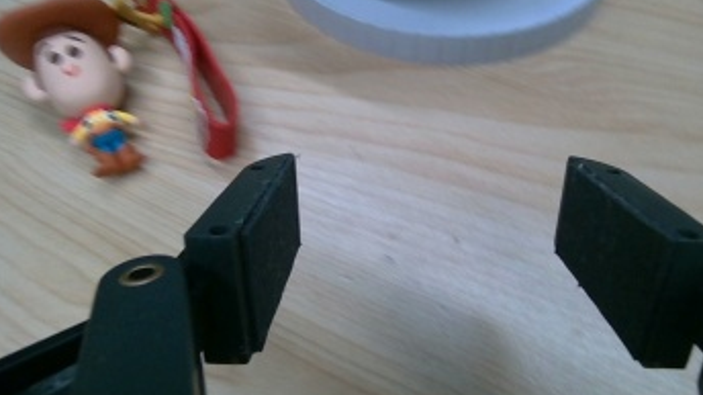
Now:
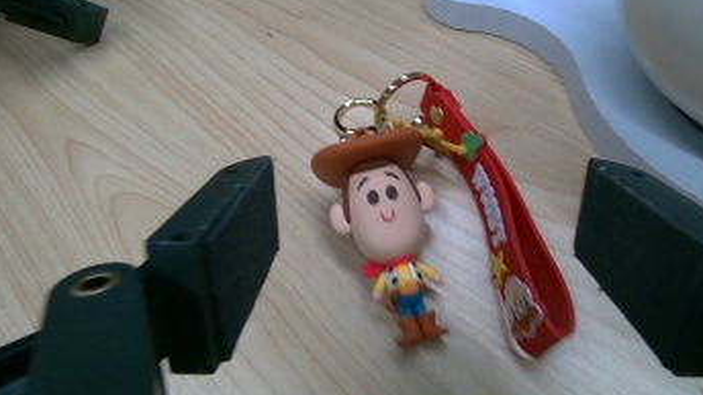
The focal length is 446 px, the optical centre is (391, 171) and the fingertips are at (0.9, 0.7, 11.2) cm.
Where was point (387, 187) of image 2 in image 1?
[68, 47]
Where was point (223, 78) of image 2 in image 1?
out of view
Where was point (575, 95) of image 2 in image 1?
out of view
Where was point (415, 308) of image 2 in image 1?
[113, 144]
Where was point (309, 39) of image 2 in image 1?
out of view
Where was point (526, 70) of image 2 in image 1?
out of view
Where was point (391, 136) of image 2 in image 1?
[64, 2]
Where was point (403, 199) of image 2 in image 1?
[90, 58]
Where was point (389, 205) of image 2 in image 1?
[72, 62]
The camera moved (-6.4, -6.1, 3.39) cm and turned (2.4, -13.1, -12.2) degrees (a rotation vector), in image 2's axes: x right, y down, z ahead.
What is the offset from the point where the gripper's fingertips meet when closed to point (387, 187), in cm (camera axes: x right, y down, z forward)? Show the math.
Match in image 1: (68, 47)
Lens distortion: small
Without the rotation = (68, 47) rotated by (-2.4, 13.1, 12.2) degrees = (231, 33)
Parallax in x = 231 − 387 = -156 px
Pixels from centre = 231 − 391 = -160 px
Depth = (focal length × move right − pixels from centre × move ahead) / parallax = (446 × (-6.4) − (-160) × 3.39) / (-156) = (-2854.4 − (-542.4)) / (-156) = -2312 / (-156) = 14.8 cm
Right of the camera = (x − centre x) × depth / focal length = (387 − 391) × 14.8 / 446 = -0.1 cm
Down from the camera = (y − centre y) × depth / focal length = (187 − 171) × 14.8 / 446 = 0.5 cm
Offset = (right, down, depth) − fingertips = (-0.1, 0.5, 14.8) − (0.9, 0.7, 11.2) = (-1.0, -0.2, 3.6) cm
Is that point where the fingertips would close? no
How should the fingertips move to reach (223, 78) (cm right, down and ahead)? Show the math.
Match in image 1: out of view, so can't triangulate
Estimated depth ≈ 22.0 cm
Right of the camera = (x − centre x) × depth / focal length = (223 − 391) × 22.0 / 446 = -8.3 cm
Down from the camera = (y − centre y) × depth / focal length = (78 − 171) × 22.0 / 446 = -4.6 cm
Offset = (right, down, depth) − fingertips = (-8.3, -4.6, 22.0) − (0.9, 0.7, 11.2) = (-9.2, -5.3, 10.8) cm
Is that point where the fingertips would close? no
